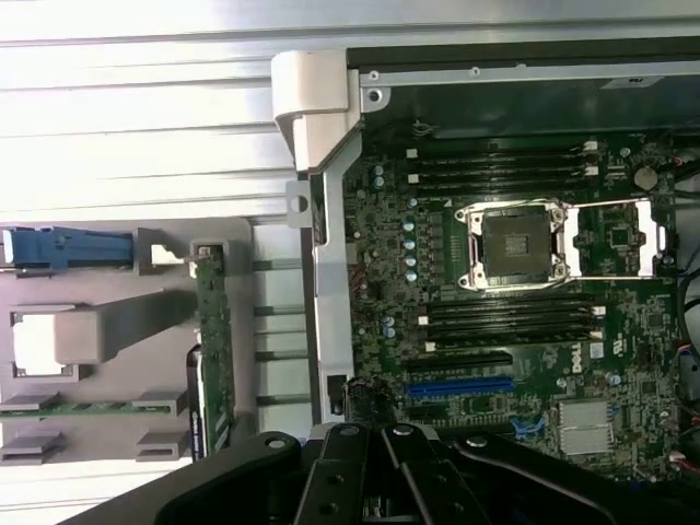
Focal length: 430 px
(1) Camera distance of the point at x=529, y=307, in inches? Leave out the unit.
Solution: 14.3
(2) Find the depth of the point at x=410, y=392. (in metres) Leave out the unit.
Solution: 0.363
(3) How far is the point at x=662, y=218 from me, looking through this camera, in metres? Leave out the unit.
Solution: 0.367
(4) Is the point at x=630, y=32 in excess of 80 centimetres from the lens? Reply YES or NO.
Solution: NO
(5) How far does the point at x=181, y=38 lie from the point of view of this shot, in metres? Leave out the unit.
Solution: 0.368
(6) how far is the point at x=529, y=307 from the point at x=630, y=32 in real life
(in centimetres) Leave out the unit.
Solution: 25.8
